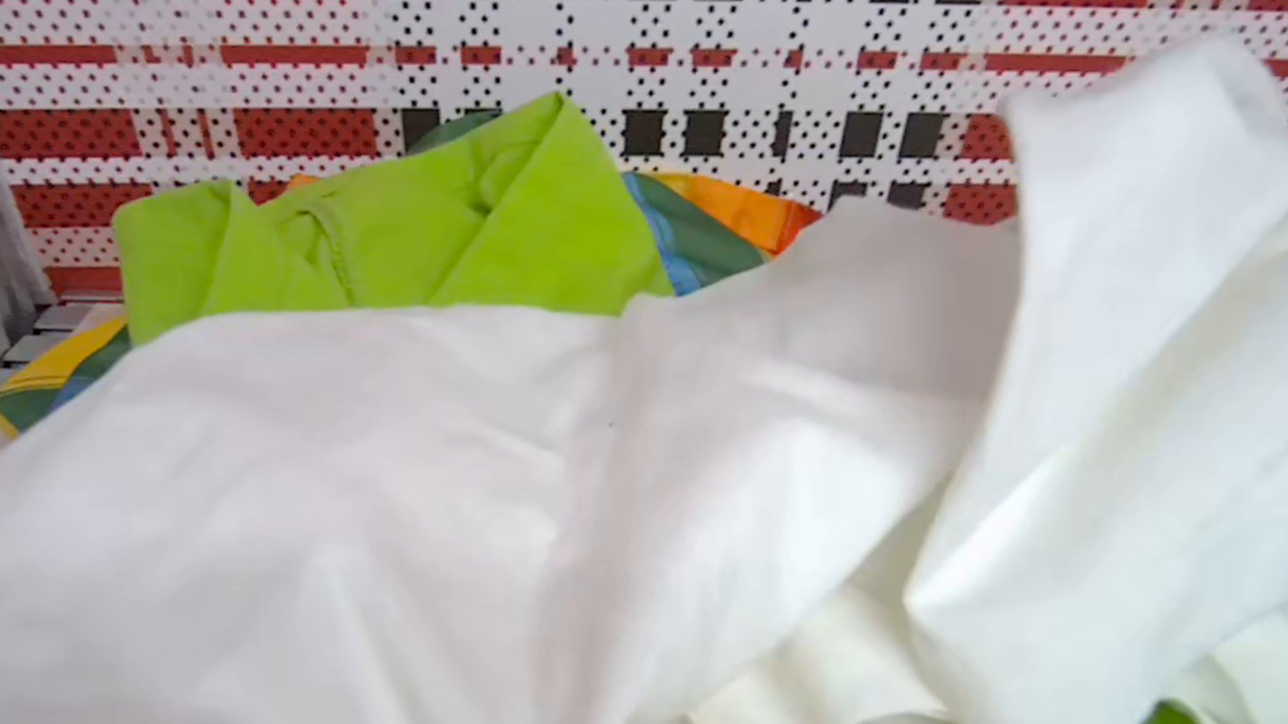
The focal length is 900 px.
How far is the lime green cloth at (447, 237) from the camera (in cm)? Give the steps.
Physical size ≈ 17.3 cm
Endpoints: (127, 320), (627, 192)
Size in pixels = √((627 - 127)² + (320 - 192)²) = 516 px
Depth = focal length × physical size / size in pixels = 900 × 17.3 / 516 = 30.2 cm
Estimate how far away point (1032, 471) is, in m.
0.164
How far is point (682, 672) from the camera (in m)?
0.153
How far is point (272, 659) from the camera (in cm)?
13.7
